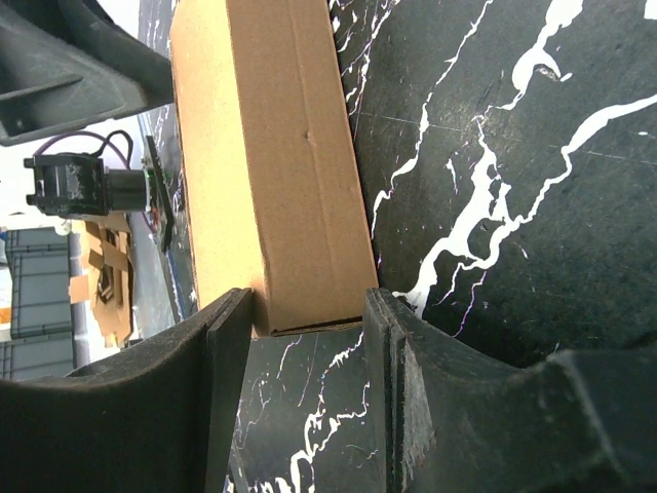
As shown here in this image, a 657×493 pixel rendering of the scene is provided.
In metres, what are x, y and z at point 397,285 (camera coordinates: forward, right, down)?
(0.158, 0.027, 0.014)

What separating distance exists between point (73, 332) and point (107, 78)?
2569 millimetres

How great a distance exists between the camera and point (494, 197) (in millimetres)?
119

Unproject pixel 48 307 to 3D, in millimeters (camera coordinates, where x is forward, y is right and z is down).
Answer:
(2338, -1642, 335)

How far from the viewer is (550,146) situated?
0.104 metres

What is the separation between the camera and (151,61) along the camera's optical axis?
27.5 centimetres

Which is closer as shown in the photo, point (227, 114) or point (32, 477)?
point (32, 477)

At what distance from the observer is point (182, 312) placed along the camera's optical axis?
503mm

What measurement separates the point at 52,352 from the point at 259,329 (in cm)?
262.7

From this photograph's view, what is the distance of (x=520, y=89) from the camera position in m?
0.110

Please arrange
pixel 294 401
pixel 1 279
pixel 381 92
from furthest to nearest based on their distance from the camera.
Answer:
pixel 1 279 → pixel 294 401 → pixel 381 92

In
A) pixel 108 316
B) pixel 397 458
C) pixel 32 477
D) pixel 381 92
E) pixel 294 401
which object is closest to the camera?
pixel 32 477

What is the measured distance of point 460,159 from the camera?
0.129m

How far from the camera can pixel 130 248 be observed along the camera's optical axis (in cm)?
94.2

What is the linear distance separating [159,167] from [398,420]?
1.893ft

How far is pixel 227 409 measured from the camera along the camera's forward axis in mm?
116

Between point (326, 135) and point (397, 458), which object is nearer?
point (397, 458)

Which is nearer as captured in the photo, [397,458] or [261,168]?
[397,458]

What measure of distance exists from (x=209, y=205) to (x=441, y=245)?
0.109m

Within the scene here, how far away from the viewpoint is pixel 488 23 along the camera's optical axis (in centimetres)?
11.7

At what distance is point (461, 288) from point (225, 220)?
9.9 centimetres

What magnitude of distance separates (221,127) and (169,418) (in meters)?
0.127

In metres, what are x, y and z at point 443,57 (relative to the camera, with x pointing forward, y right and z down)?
(0.132, 0.038, -0.063)
